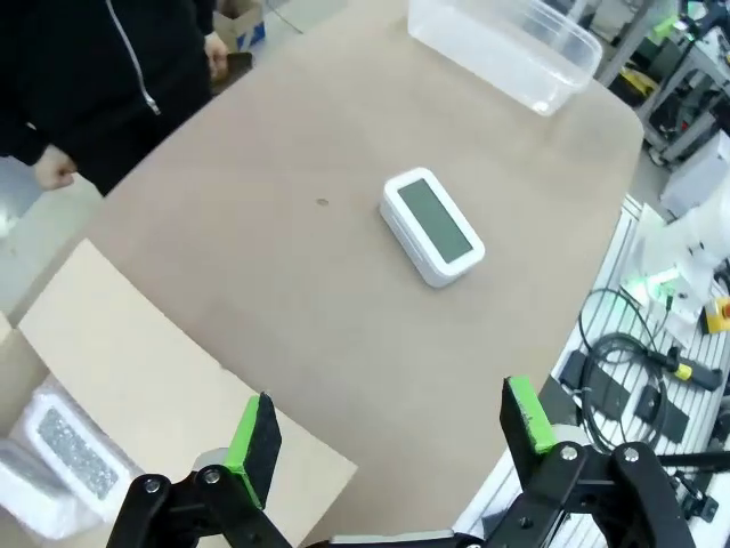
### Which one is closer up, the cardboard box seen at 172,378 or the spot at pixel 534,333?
The cardboard box seen at 172,378.

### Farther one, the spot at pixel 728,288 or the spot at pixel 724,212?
The spot at pixel 728,288.

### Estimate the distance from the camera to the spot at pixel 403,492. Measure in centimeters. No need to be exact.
Approximately 37 cm.

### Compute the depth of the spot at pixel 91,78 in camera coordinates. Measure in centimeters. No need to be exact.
Approximately 38 cm.

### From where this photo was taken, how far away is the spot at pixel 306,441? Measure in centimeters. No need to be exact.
Approximately 29 cm.

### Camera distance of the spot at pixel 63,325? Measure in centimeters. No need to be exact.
Approximately 30 cm.

